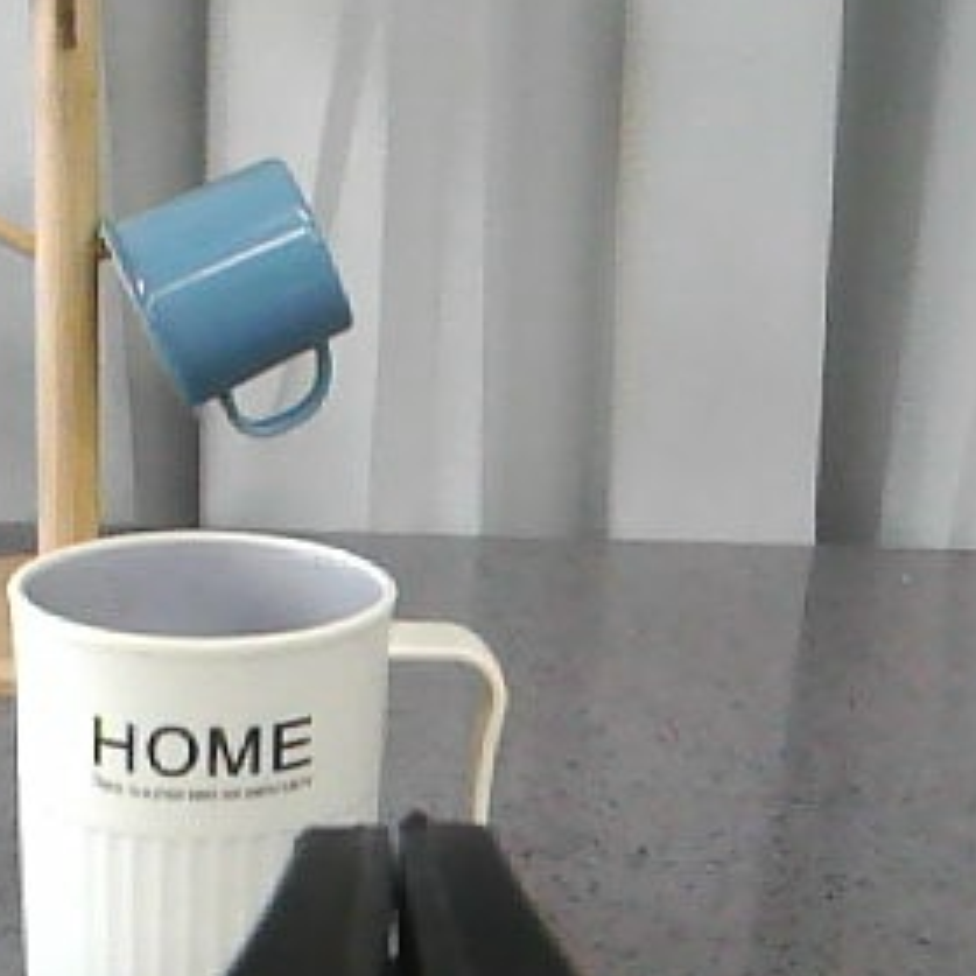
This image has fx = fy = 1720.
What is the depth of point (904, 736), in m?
0.568
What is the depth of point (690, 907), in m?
0.445
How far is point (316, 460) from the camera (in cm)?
77.7
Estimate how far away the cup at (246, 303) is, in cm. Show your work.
Real size ~ 6.7 cm
Opposite edges: (155, 343), (335, 266)
Size in pixels = sqrt((335 - 155)**2 + (343 - 266)**2) = 196 px
Depth = focal length * real size / size in pixels = 1720 * 6.7 / 196 = 58.8 cm
